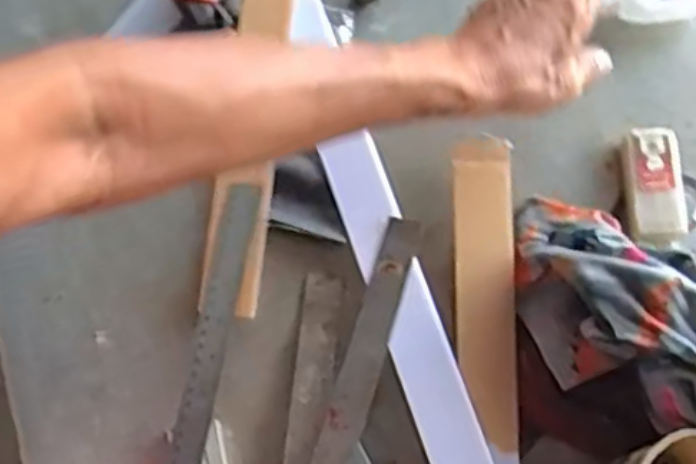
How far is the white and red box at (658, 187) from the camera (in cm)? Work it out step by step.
Endpoints: (644, 128), (662, 248)
True size ≈ 8.6 cm
Size in the image = √((662 − 644)² + (248 − 128)²) = 121 px
Focal length ≈ 850 px
Depth = focal length × true size ÷ size in the image = 850 × 8.6 ÷ 121 = 60.4 cm
